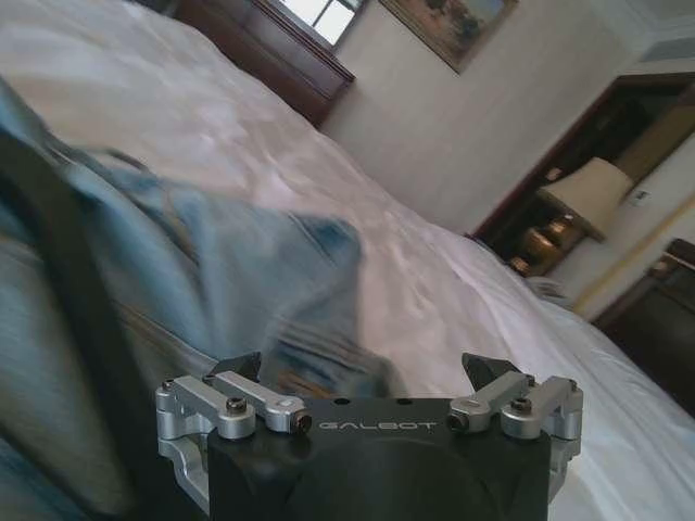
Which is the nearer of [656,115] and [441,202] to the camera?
[656,115]

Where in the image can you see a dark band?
(54, 271)

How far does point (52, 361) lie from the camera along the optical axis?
0.195 meters

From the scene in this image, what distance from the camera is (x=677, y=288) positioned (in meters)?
1.737

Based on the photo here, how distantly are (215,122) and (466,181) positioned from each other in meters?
3.138

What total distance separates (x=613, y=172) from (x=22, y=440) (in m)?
2.530

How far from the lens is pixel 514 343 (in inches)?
30.37

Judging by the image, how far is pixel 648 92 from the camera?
9.297ft

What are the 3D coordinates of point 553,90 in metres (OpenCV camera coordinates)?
(1.619, -1.335, 3.247)

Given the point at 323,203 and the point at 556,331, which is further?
the point at 556,331

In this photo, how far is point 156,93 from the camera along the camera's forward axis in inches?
23.02

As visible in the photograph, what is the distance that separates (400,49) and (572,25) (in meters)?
1.266

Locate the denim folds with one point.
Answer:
(250, 261)

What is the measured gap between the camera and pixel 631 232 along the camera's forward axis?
216.8 centimetres

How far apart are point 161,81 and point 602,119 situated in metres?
3.457

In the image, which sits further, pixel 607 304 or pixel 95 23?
pixel 607 304

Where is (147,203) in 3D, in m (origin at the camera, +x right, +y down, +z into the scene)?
(-0.149, -0.046, 0.322)

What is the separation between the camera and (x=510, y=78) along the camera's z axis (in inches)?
126.73

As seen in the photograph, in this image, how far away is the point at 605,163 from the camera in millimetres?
2170
